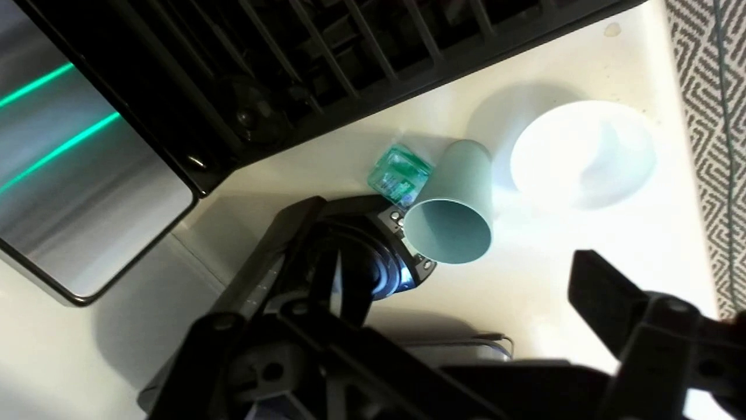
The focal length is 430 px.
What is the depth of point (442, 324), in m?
0.74
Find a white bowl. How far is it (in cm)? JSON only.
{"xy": [584, 150], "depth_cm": 44.9}
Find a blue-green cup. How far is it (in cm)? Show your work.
Pixel: (449, 214)
Opposite edges: (446, 263), (450, 144)
Size in the image = √((450 - 446)² + (263 - 144)²) = 119 px
Real size ≈ 13.2 cm
Depth = focal length × real size / size in the image = 430 × 13.2 / 119 = 47.7 cm
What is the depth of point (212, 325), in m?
0.10
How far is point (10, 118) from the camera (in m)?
0.41
